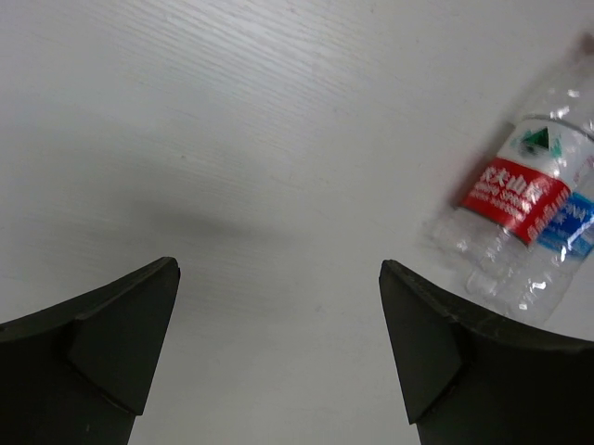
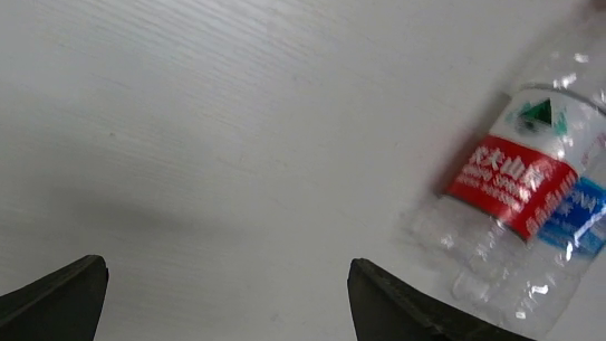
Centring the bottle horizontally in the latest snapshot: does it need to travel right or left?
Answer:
Left.
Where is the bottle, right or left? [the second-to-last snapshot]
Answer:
Right.
